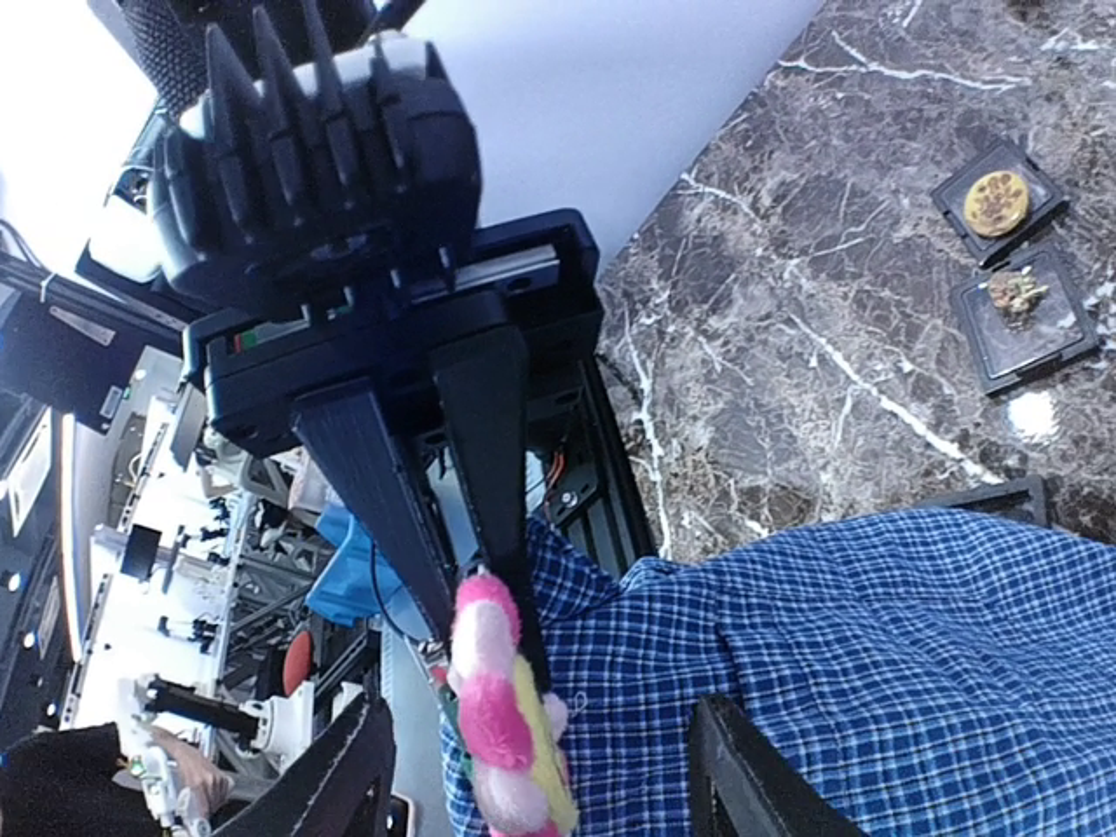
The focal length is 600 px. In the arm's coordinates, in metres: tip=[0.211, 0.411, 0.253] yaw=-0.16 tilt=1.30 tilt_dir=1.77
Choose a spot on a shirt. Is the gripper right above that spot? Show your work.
Shirt: at (919, 658)
Going straight down, the gripper lands at: (543, 722)
Error right in the picture ≈ 0.032 m
Error up in the picture ≈ 0.014 m
Picture right, in the arm's axes = (cos(yaw), sin(yaw)) = (cos(-0.16), sin(-0.16)) = (0.987, -0.159)
Picture up, in the arm's axes = (-sin(yaw), cos(yaw)) = (0.159, 0.987)
Move = error right * picture right + error up * picture up = 0.032 * (0.987, -0.159) + 0.014 * (0.159, 0.987) = (0.034, 0.009) m
New position = tip + move = (0.211, 0.411) + (0.034, 0.009) = (0.245, 0.420) m
Length of the move = sqrt(0.034^2 + 0.009^2) = 0.035 m
Lined up (within 0.02 m)? 0.035 >= 0.02, so no
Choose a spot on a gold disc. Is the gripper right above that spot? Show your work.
Gold disc: at (998, 201)
Going straight down, the gripper lands at: (543, 722)
Error right in the picture ≈ 0.147 m
Error up in the picture ≈ 0.238 m
Picture right, in the arm's axes = (cos(yaw), sin(yaw)) = (cos(-0.16), sin(-0.16)) = (0.987, -0.159)
Picture up, in the arm's axes = (-sin(yaw), cos(yaw)) = (0.159, 0.987)
Move = error right * picture right + error up * picture up = 0.147 * (0.987, -0.159) + 0.238 * (0.159, 0.987) = (0.183, 0.212) m
New position = tip + move = (0.211, 0.411) + (0.183, 0.212) = (0.394, 0.623) m
Length of the move = sqrt(0.183^2 + 0.212^2) = 0.280 m
Lined up (within 0.02 m)? 0.280 >= 0.02, so no
